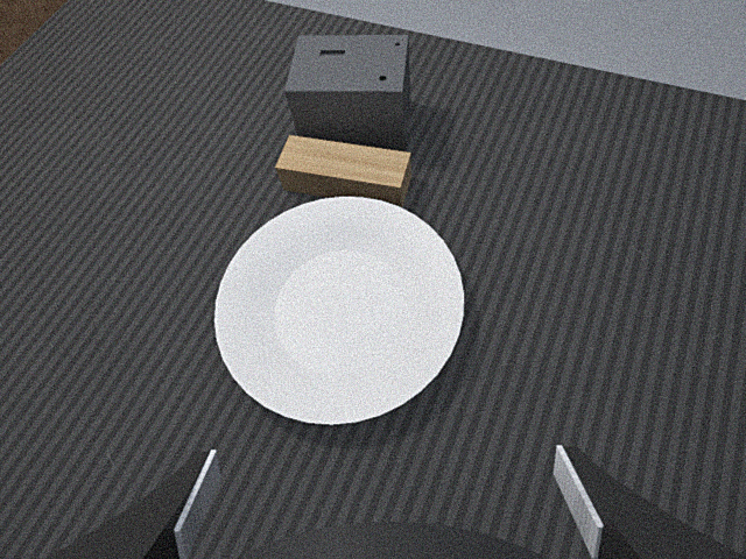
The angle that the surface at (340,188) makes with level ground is 90°.
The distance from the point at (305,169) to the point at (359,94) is 3 inches.
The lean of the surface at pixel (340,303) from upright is 90°.
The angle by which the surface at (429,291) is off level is 29°.
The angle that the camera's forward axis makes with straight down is 28°.
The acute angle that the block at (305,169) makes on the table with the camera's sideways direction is 15°.
